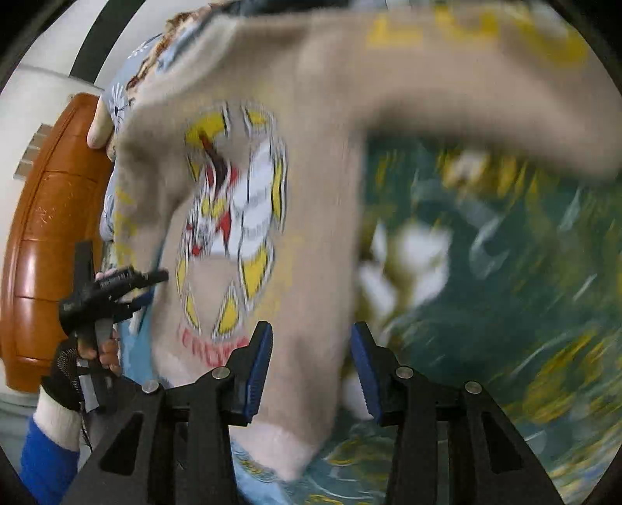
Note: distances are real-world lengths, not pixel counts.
[INFO] point-to-point distance point (224, 386)–point (355, 214): 149 mm.
[INFO] point (432, 333) depth estimate: 139 mm.
[INFO] point (489, 260) camera range: 124 mm.
[INFO] depth to point (369, 154): 179 mm.
[INFO] point (432, 333) / point (336, 224) distance: 107 mm.
[INFO] point (224, 386) vs point (336, 224) nearer: Point (224, 386).
[INFO] point (490, 154) distance from lens: 126 mm.
